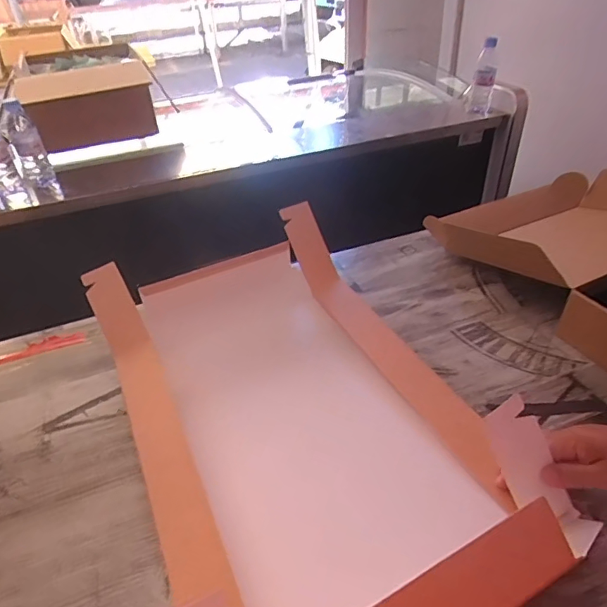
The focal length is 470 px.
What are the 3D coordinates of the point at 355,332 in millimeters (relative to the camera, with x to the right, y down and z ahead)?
(81, 44, 729)

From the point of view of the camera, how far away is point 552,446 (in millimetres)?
471

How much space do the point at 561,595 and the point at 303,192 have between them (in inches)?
39.65

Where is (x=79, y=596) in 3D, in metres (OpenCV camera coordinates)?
(-0.222, 0.289, 0.466)

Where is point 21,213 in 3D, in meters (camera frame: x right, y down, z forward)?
(-0.616, -0.198, 1.030)

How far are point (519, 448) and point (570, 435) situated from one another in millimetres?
51

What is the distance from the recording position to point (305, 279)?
31.39 inches

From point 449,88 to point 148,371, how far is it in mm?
1392

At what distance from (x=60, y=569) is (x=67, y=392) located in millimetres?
261

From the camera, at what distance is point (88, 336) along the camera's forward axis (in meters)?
0.784

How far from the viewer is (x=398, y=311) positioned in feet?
2.576

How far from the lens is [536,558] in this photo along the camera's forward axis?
15.74 inches

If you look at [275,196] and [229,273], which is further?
[275,196]

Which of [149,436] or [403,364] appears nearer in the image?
[149,436]

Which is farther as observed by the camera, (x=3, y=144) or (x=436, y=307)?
(x=3, y=144)

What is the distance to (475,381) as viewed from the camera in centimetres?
65.0

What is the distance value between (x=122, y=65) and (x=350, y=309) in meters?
0.871

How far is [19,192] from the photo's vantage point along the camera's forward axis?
3.530ft

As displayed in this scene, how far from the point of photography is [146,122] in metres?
1.195

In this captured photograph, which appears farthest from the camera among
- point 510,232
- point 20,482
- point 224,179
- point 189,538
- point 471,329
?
point 224,179

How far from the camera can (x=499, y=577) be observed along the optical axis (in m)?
0.390

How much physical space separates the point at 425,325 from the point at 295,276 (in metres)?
0.227

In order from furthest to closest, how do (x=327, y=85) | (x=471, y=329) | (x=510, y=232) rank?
(x=327, y=85)
(x=510, y=232)
(x=471, y=329)
